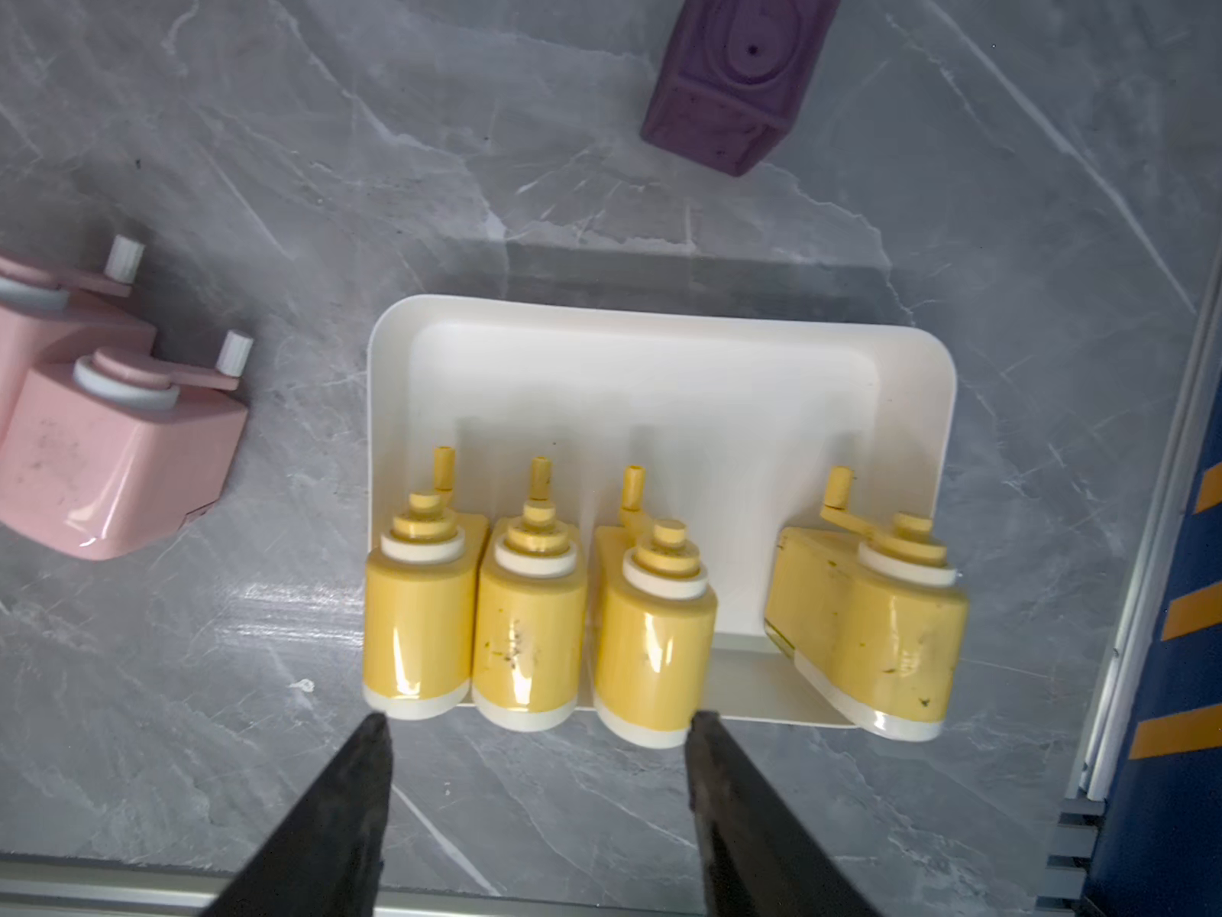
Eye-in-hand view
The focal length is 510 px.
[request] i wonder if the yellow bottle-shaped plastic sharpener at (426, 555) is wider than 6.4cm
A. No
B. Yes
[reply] A. No
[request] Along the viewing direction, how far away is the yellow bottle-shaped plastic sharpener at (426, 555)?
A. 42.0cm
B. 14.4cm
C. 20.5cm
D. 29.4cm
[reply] C. 20.5cm
